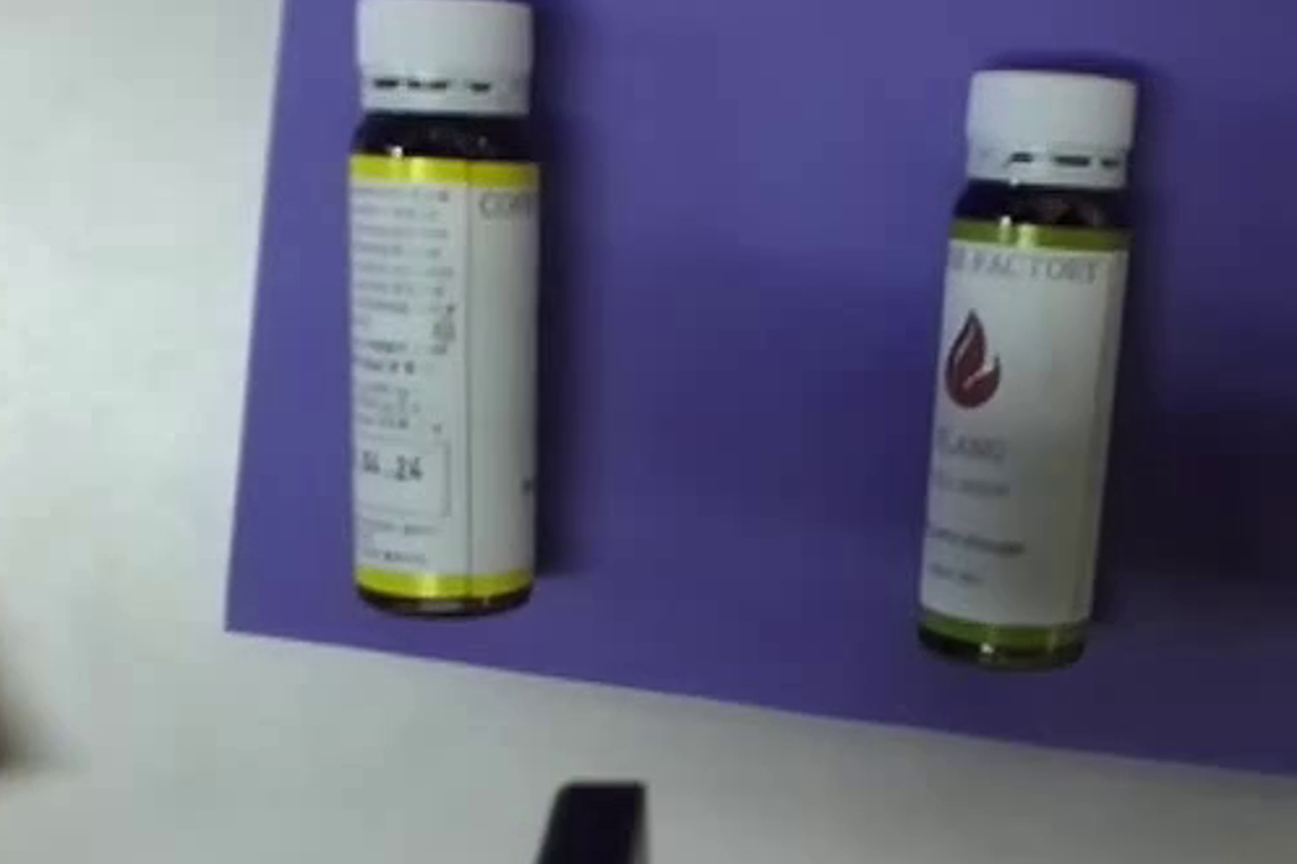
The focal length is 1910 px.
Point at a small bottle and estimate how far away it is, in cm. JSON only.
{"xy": [447, 45], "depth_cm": 23.7}
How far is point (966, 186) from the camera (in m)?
0.253
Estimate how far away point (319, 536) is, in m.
0.271
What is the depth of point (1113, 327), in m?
0.255
